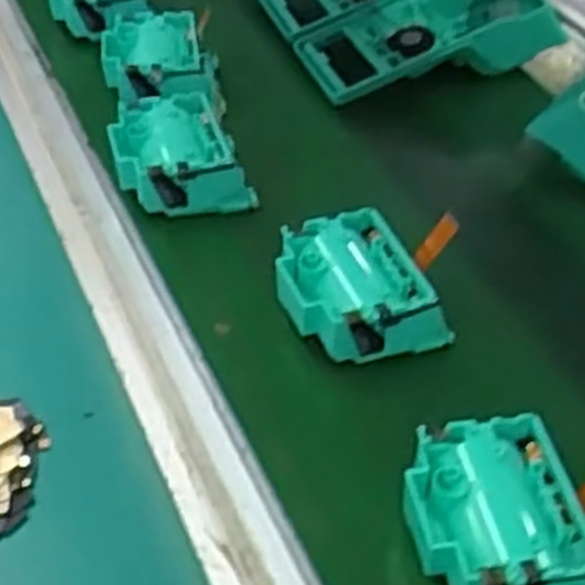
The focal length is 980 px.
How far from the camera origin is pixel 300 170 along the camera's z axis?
2.165 feet

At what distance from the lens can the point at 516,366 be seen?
0.53 meters

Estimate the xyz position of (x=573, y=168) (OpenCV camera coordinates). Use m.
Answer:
(0.176, -0.078, 0.615)

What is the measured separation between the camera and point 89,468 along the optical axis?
443mm

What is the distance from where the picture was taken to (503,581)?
1.235ft

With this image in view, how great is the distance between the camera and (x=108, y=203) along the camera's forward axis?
22.45 inches

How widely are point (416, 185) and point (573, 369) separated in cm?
17.3

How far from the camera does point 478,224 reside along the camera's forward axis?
607 millimetres

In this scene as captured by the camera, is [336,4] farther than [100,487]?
Yes

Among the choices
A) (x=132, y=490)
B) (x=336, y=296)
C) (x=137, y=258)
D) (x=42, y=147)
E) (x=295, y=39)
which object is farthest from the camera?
(x=295, y=39)

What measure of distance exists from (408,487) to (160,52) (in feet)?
1.19

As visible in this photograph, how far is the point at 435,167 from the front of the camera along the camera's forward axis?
2.127 ft

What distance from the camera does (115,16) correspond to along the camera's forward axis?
2.195 ft

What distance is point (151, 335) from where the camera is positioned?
49.5 cm

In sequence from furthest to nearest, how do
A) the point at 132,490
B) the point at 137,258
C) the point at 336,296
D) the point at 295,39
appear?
1. the point at 295,39
2. the point at 137,258
3. the point at 336,296
4. the point at 132,490

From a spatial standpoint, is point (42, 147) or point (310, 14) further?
point (310, 14)

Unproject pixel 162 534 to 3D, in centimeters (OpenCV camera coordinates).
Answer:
(-5.5, 10.2, 41.8)

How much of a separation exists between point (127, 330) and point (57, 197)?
0.12 metres

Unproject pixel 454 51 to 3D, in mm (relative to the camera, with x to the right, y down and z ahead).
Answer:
(112, -168, 673)

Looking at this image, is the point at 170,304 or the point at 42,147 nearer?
the point at 170,304

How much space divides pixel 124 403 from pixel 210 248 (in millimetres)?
139

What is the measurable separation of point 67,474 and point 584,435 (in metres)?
0.25

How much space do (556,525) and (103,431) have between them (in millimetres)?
203
